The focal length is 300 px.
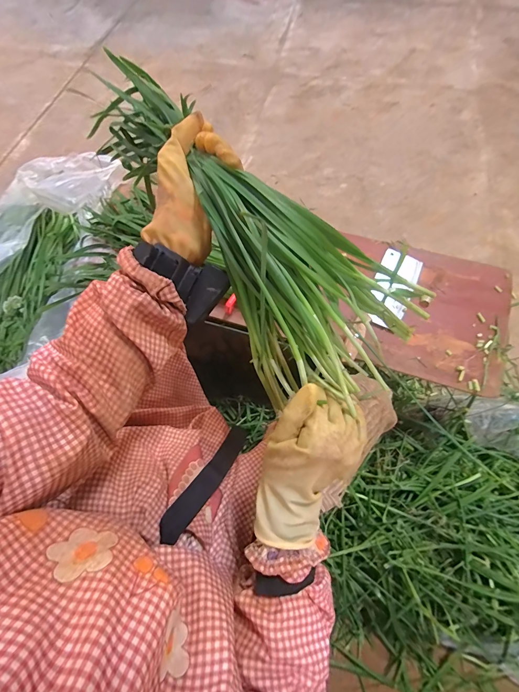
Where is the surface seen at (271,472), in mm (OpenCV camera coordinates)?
(12, 125, 292)

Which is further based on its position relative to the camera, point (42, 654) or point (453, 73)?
point (453, 73)

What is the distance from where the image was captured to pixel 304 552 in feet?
0.93

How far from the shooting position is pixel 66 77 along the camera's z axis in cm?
150.1

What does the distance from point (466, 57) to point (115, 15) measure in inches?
80.04

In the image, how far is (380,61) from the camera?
1536 mm

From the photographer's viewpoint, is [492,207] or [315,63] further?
[315,63]

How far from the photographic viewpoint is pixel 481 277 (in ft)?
2.00

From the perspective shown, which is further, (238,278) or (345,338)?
(345,338)

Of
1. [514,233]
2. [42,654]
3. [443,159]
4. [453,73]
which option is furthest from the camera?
[453,73]

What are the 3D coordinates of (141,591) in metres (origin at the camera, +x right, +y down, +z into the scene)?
(-0.086, 0.180, 0.216)

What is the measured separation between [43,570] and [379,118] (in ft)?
6.01

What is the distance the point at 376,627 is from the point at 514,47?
2.68 m

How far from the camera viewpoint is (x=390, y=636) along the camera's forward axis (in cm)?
67.6

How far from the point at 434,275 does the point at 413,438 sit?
1.193 ft

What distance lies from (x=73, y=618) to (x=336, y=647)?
0.77 meters

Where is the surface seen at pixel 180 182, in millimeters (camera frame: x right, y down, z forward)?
(-79, -165, 298)

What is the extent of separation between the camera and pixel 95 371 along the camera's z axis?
0.29 m

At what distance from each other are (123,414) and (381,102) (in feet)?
5.97

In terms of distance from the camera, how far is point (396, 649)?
66.9 centimetres

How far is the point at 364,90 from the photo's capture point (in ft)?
4.77

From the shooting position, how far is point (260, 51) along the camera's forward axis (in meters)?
1.61

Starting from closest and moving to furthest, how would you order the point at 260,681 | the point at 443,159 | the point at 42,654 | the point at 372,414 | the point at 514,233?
1. the point at 42,654
2. the point at 260,681
3. the point at 372,414
4. the point at 514,233
5. the point at 443,159
